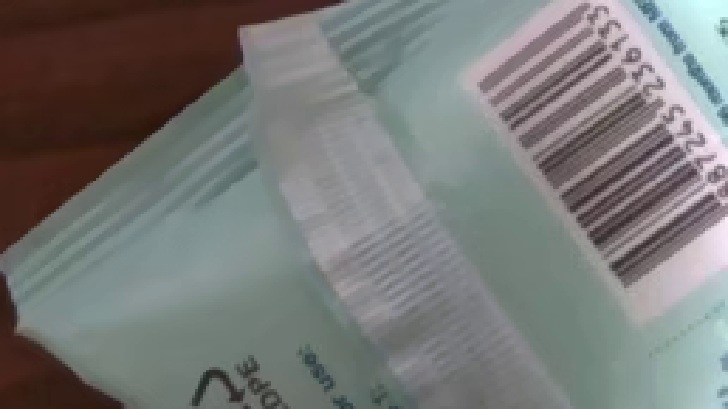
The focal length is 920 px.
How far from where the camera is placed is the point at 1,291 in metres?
0.106

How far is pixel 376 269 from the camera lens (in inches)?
3.53

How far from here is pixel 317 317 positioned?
9.2 centimetres

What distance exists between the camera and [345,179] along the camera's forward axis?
3.58 inches

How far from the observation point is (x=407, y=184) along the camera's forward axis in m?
0.090

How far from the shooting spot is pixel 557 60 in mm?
88

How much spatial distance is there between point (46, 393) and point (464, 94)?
0.058 metres

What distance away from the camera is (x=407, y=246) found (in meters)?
0.090

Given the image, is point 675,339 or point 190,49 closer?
point 675,339

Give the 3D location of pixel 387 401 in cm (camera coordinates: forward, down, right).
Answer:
(9.1, 2.0, 0.3)

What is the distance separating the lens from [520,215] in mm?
88

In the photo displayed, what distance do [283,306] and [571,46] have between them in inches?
1.49

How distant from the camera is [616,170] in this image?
86 millimetres

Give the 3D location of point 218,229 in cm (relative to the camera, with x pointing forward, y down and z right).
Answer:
(9.5, 0.3, -1.4)

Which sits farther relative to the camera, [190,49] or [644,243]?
[190,49]

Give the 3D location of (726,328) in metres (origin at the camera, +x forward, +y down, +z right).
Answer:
(0.086, 0.012, 0.036)

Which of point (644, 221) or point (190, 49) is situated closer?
point (644, 221)

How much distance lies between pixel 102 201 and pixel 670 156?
2.34 inches

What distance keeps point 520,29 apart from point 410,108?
1.3 centimetres
